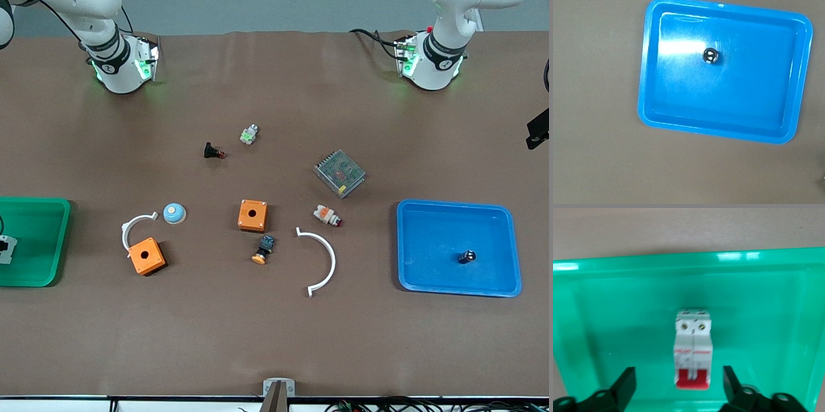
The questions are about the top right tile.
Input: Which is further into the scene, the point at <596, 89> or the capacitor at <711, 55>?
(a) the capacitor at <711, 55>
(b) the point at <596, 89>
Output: (b)
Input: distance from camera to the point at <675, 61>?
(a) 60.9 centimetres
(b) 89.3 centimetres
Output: (a)
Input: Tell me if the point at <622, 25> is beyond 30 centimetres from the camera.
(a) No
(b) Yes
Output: (b)
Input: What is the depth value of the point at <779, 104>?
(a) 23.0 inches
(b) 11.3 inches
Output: (a)
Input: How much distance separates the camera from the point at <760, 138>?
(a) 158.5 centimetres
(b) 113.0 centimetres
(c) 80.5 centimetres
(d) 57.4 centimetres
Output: (d)
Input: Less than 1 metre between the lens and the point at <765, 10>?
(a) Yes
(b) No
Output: (a)
